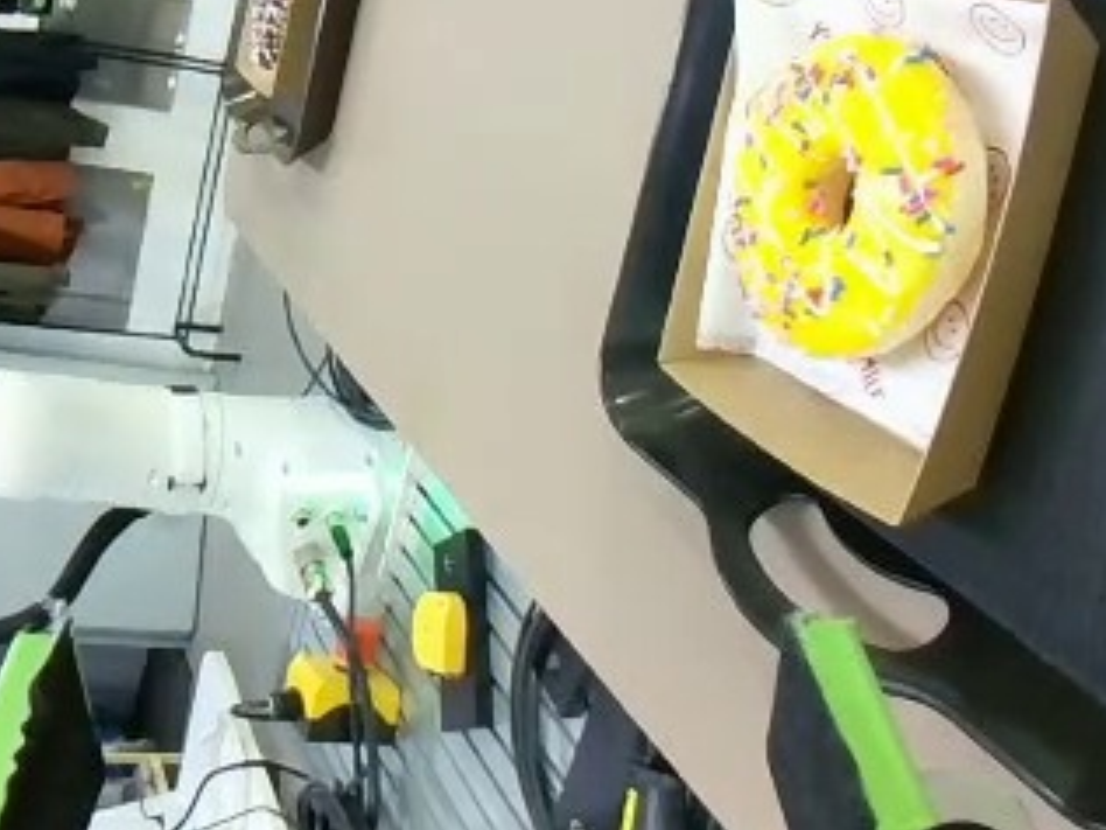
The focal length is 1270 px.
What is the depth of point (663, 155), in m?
0.453
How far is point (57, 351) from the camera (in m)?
4.464
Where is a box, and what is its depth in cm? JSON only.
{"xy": [894, 481], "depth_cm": 31.9}
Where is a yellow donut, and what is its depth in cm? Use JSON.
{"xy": [862, 183], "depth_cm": 33.1}
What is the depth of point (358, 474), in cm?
109.7
